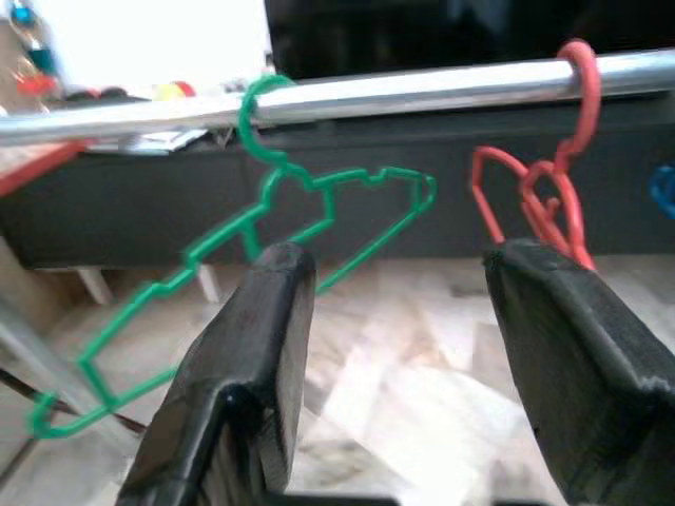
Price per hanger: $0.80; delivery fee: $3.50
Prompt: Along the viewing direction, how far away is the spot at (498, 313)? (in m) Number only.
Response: 0.097

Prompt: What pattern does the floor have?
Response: Marble-like, with pale mottled patches

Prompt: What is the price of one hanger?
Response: One hanger costs $0.80.

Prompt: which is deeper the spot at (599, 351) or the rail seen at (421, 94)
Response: rail seen at (421, 94)

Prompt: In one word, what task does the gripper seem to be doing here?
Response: Hanging

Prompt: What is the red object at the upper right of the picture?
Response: It is a red clothes hanger.

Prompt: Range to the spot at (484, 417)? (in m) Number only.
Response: 0.952

